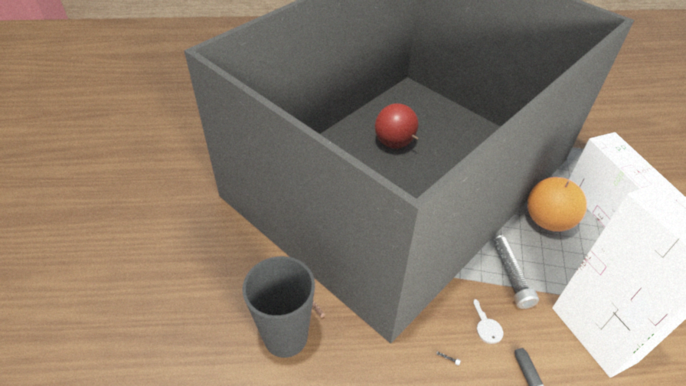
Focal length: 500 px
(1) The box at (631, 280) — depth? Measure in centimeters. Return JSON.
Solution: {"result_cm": 44.4}
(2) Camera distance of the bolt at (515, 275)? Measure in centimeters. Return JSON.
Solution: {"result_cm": 56.8}
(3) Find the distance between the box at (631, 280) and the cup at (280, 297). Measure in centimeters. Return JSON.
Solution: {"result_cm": 33.3}
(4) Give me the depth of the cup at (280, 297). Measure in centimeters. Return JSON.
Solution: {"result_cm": 51.7}
